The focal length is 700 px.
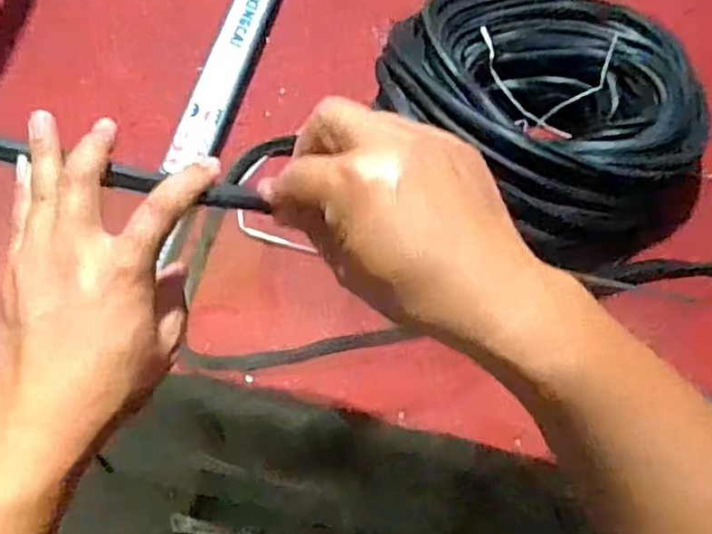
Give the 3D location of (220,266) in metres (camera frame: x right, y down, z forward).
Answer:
(-0.250, 0.000, 1.287)

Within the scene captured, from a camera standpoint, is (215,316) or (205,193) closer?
(205,193)

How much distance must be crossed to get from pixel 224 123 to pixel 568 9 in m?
0.423

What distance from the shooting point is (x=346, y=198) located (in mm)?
335

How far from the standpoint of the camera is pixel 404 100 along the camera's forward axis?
78.2cm

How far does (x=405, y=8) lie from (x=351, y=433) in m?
0.834

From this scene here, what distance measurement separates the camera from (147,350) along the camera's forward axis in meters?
0.391

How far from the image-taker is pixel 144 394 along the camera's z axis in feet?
1.280

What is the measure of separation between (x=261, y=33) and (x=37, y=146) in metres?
0.528

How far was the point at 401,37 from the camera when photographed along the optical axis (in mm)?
822

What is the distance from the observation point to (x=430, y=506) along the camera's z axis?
1.362 m

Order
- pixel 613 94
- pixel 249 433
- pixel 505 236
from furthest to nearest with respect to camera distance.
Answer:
pixel 249 433 → pixel 613 94 → pixel 505 236

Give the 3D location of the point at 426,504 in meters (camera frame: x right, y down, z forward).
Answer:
(0.140, 0.471, 1.364)

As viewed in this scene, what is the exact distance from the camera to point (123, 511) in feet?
4.718

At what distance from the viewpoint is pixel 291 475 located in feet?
4.662

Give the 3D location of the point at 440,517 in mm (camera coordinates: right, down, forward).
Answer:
(165, 493, 1356)

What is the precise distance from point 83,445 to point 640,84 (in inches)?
28.00

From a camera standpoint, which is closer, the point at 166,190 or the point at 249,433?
the point at 166,190

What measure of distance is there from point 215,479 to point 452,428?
0.820m

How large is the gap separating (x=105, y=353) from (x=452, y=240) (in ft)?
0.642

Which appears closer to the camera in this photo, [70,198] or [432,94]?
[70,198]

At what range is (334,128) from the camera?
0.366 meters

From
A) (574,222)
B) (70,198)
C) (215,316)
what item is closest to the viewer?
(70,198)
